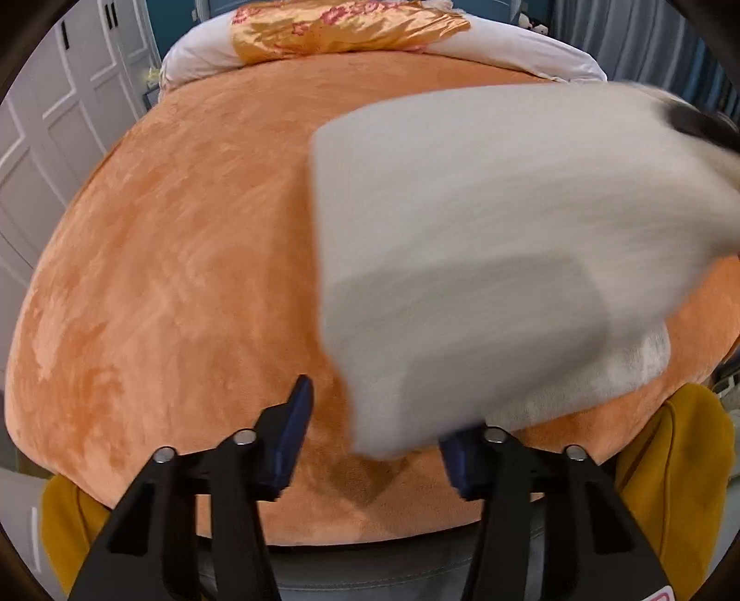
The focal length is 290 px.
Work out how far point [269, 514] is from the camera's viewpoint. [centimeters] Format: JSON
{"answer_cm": 13.6}

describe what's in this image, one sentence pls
A pale cloth, blurred by motion, is being moved over a bed with a fuzzy orange cover, with two black gripper ends in the foreground and folded white and gold bedding at the far end.

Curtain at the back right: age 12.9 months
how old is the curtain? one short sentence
The curtain is 12.9 months old.

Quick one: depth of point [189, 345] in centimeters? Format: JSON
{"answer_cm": 17.5}

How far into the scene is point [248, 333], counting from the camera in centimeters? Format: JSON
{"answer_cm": 18.1}

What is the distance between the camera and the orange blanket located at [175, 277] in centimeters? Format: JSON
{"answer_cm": 20.3}

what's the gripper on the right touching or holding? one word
Cloth

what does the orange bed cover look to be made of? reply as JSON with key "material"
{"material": "plush fabric"}

